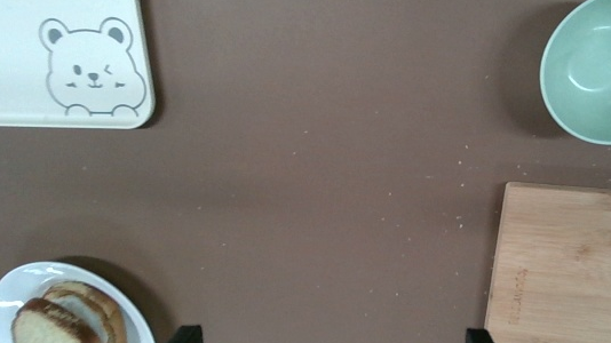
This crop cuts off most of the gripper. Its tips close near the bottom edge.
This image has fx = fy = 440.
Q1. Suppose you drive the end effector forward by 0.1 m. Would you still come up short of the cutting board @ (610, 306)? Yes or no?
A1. Yes

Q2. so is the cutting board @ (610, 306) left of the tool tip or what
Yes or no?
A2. No

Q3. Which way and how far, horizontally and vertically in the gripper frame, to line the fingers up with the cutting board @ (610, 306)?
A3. Right: 0.260 m, down: 0.104 m

